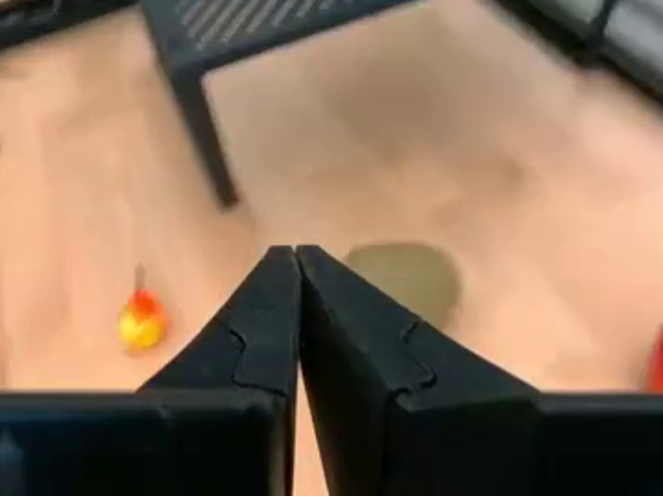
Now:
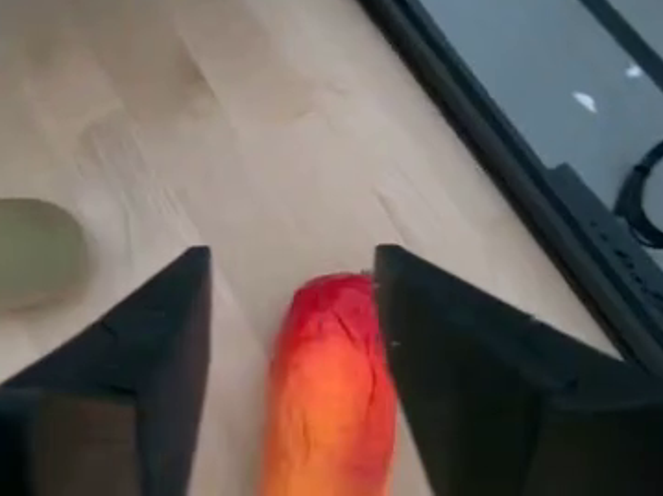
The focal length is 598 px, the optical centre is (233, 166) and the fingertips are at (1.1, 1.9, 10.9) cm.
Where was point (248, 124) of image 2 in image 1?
[575, 207]
